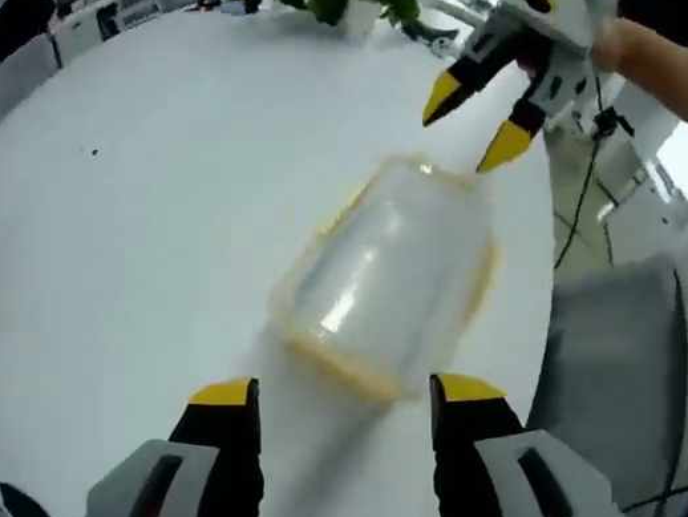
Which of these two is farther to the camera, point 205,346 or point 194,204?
point 194,204

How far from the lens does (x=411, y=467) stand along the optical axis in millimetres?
175

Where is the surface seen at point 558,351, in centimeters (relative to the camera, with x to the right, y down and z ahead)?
(26.5, 11.8, 26.1)

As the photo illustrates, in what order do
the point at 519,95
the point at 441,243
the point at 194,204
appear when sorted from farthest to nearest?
the point at 519,95
the point at 441,243
the point at 194,204

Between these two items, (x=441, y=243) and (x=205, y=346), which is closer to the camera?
(x=205, y=346)

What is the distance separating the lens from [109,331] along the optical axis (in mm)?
167

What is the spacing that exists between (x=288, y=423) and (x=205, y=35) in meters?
0.718

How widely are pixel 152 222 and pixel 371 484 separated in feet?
0.959

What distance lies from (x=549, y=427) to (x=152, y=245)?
1.484ft

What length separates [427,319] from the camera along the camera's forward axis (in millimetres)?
237

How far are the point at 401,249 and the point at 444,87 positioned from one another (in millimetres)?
152

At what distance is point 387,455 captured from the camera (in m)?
0.177

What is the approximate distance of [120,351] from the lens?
16.4cm

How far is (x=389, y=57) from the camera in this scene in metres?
0.486

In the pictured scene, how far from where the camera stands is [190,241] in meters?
0.221

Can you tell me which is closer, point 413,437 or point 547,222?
point 413,437

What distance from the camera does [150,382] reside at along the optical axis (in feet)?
0.532

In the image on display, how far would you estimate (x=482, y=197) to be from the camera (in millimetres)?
329

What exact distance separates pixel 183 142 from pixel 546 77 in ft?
1.184

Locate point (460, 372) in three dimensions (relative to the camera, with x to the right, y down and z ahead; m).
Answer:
(0.102, 0.102, 0.220)

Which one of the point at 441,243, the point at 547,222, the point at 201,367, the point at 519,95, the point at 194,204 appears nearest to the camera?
the point at 201,367

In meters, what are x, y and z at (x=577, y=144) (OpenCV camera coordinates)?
(3.307, -1.575, 2.712)

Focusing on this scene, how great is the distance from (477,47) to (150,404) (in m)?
0.376
